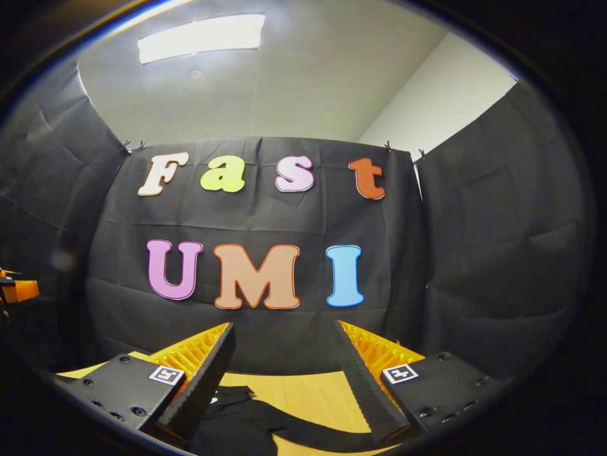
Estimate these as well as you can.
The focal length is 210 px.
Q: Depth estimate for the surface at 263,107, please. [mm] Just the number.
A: 1954
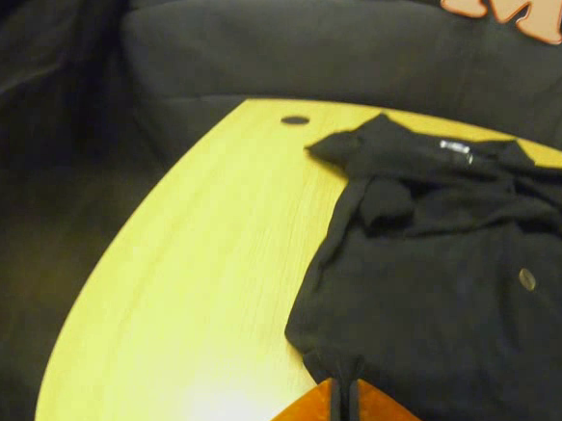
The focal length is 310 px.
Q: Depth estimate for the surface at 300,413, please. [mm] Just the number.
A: 95
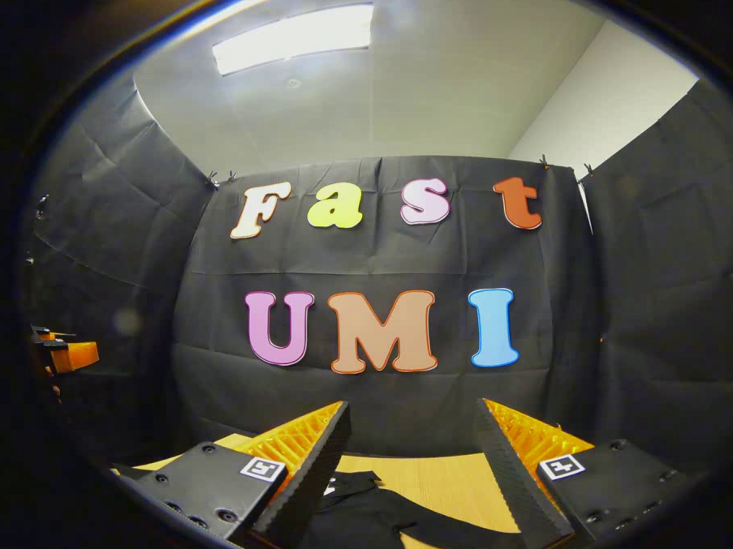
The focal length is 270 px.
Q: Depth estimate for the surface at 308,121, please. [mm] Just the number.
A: 1953
